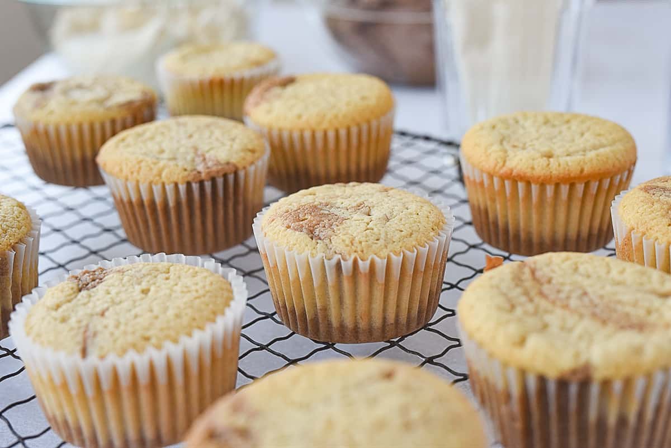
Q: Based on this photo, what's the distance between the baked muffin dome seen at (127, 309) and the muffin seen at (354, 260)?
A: ~7.6 cm
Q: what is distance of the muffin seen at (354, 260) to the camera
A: ~36.8 cm
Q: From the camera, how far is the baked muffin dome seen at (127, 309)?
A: ~34.1 cm
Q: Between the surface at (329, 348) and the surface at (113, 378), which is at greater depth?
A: the surface at (329, 348)
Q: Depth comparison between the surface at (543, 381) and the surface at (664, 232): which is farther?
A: the surface at (664, 232)
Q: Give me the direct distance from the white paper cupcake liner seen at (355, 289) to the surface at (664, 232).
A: ~10.2 cm
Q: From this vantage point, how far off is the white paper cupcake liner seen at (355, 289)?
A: ~37.5 cm
